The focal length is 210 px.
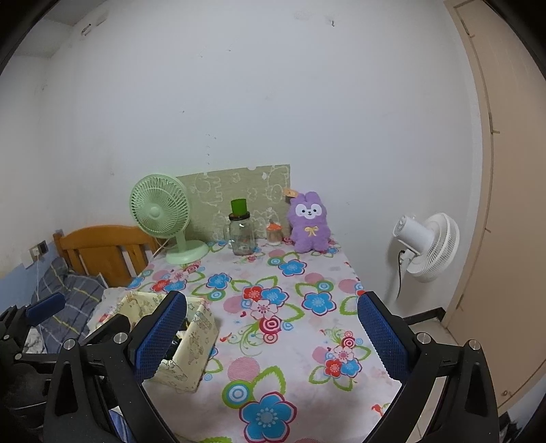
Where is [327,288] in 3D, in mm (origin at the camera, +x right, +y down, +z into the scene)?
(143, 139, 510)

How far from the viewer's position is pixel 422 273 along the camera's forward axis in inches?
24.31

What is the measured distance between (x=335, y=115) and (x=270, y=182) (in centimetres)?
35.9

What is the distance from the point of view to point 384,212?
79.8cm

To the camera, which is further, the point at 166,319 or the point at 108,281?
the point at 108,281

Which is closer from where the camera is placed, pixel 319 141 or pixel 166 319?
pixel 166 319

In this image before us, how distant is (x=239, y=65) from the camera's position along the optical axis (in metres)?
0.587

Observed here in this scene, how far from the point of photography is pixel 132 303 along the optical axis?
1.204ft

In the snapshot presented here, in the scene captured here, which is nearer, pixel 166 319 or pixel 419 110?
pixel 166 319

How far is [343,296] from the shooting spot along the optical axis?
1.545 ft

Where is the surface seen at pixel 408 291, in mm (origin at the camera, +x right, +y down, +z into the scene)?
(772, 324, 967)

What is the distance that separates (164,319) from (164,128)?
2.747ft

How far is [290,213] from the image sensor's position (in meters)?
0.737

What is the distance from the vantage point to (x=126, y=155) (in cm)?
71.1

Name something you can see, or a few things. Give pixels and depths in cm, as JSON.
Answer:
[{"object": "pale yellow fabric box", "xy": [191, 344], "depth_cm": 27.5}, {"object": "flowered table", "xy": [289, 341], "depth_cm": 36.7}, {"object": "purple plush bunny", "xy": [309, 222], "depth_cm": 69.2}]

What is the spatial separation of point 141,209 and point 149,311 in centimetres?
34.0

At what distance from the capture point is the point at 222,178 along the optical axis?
763 mm

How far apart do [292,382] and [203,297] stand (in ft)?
1.067
